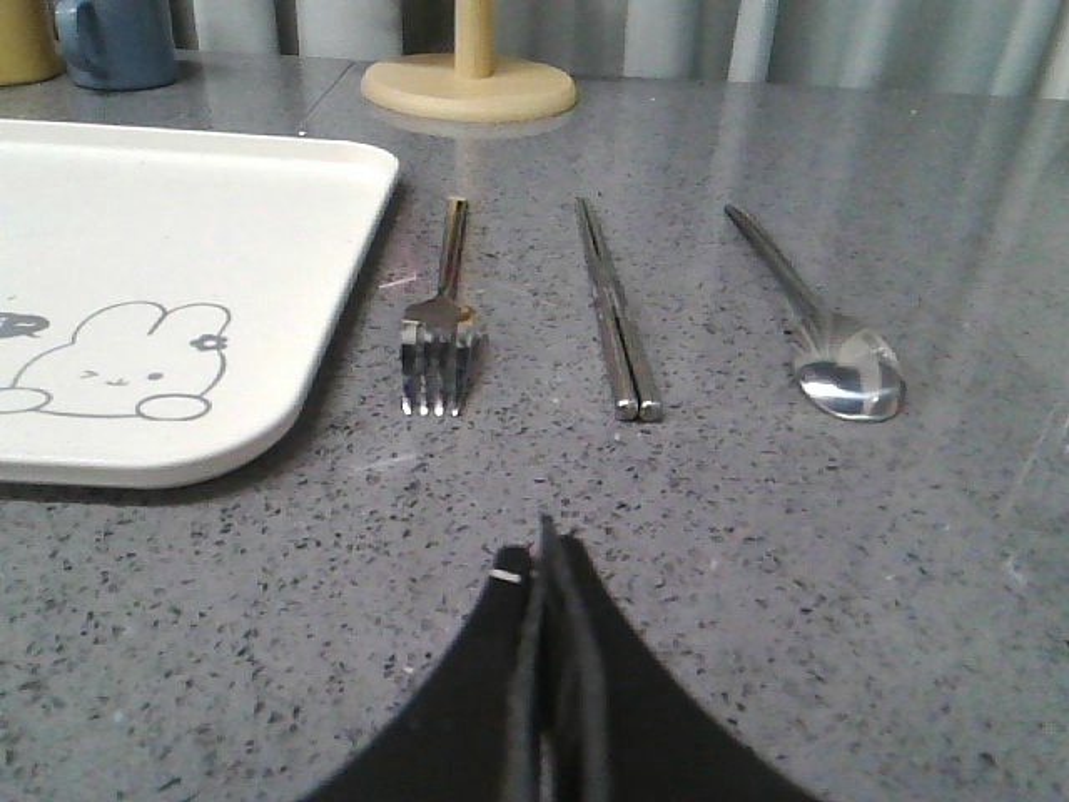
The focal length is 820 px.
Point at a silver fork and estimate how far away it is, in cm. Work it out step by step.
Location: (440, 324)
Endpoints: (410, 306), (470, 306)
Apparent size = 470 - 410 = 60 px
Real size ≈ 2.0 cm
Distance = focal length × real size / apparent size = 820 × 2.0 / 60 = 27.3 cm
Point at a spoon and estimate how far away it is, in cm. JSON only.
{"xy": [847, 371], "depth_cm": 27.9}
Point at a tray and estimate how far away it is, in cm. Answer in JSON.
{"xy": [179, 266], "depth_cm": 32.1}
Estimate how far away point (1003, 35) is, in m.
0.653
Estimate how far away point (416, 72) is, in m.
0.574
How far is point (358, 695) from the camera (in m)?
0.166
